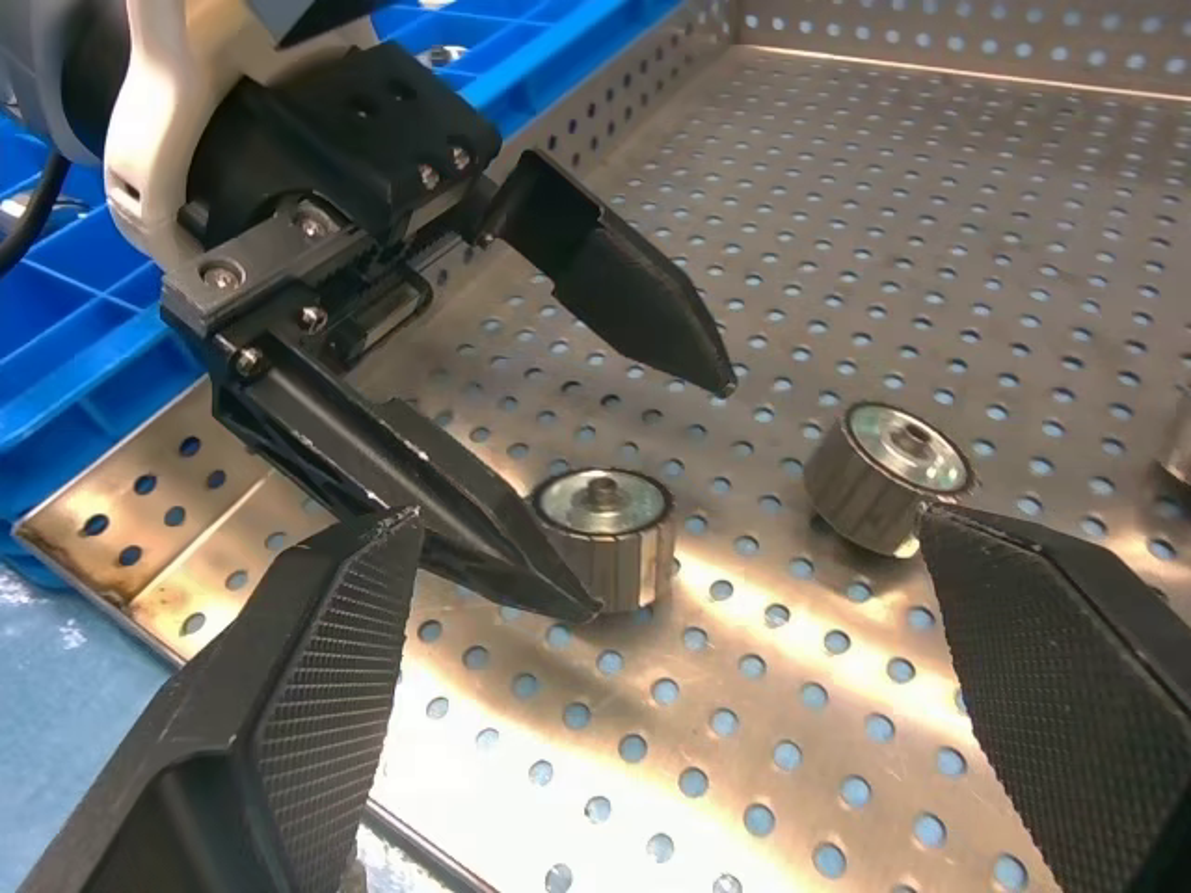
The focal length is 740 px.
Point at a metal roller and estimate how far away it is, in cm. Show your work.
Position in the image: (883, 464)
Edge pixels: (837, 532), (929, 425)
Size in the image = √((929 - 837)² + (532 - 425)²) = 141 px
Actual size ≈ 3.9 cm
Distance from the camera = focal length · actual size / size in the image = 740 · 3.9 / 141 = 20.5 cm
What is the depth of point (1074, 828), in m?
0.070
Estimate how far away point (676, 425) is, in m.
0.245
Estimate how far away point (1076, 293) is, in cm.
27.6
